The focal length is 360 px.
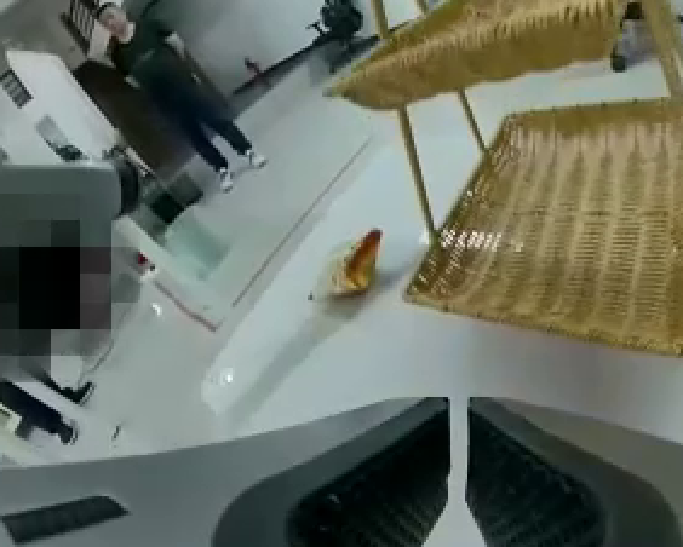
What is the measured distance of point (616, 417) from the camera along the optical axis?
18.3cm

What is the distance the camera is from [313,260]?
0.53 metres

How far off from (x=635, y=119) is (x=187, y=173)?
3.67 metres

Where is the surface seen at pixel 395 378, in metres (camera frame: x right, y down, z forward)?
(0.045, 0.093, 0.319)

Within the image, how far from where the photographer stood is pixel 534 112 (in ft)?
1.08

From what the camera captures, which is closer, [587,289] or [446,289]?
[587,289]

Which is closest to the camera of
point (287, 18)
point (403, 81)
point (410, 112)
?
point (403, 81)

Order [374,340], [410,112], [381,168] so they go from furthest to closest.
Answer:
[410,112], [381,168], [374,340]

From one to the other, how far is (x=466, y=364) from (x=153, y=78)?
2933mm

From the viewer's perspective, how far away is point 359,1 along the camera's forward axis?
3.71m

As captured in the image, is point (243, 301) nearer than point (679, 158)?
No

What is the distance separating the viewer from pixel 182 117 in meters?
2.67

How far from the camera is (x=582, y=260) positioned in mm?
238

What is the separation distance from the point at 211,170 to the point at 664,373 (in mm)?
3853

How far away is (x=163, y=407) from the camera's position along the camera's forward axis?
4.828 ft

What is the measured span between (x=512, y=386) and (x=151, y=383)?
1779 mm

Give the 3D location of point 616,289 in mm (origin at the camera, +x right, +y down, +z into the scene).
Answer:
(186, 17, 207)

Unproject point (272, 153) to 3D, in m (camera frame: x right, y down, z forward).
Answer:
(-0.576, -0.934, 2.899)

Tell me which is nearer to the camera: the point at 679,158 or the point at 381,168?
the point at 679,158

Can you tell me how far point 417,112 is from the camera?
1.81 m

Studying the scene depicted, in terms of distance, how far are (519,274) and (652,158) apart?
0.17 m

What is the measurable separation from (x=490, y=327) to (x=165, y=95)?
9.677 feet

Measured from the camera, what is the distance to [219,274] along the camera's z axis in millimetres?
1925
